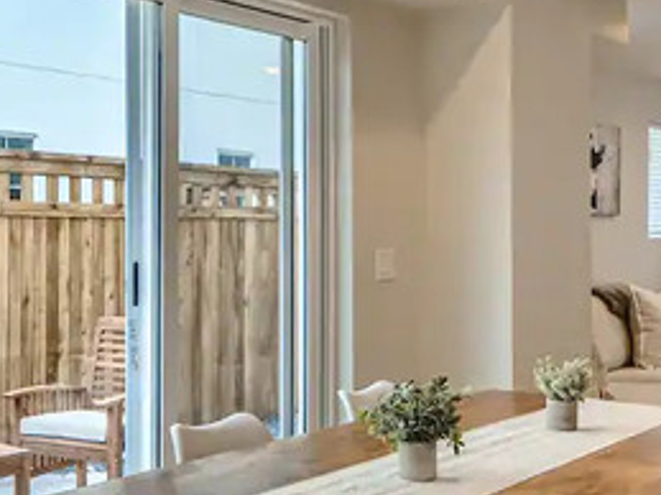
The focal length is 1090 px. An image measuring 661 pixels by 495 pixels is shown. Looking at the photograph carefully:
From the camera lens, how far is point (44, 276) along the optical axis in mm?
3123

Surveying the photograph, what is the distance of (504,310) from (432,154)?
676mm

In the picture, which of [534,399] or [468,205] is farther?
[468,205]

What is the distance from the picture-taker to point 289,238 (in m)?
3.95

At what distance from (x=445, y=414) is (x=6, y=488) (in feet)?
4.83

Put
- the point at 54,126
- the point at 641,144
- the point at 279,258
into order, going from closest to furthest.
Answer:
the point at 54,126 < the point at 279,258 < the point at 641,144

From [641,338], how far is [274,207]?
2972 millimetres

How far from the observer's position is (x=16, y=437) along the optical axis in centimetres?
304

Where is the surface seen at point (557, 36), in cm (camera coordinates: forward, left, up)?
(451, -90, 83)

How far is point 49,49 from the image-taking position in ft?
10.1

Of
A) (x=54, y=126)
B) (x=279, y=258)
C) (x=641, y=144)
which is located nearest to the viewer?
(x=54, y=126)

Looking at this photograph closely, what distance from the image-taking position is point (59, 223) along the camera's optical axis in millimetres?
3163

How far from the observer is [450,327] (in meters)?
4.30

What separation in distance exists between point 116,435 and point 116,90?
1053mm

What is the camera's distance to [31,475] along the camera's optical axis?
123 inches

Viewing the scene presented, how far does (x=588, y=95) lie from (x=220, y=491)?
3.18 metres

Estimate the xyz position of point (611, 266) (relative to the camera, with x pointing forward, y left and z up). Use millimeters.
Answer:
(7179, -1798, -138)

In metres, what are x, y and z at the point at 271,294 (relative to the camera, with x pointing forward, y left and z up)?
(3.93, 0.22, -0.17)

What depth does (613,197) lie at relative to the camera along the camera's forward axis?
7158 mm

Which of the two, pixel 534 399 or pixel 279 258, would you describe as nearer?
pixel 534 399

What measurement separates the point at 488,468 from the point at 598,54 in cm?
418

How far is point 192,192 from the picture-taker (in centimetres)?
357
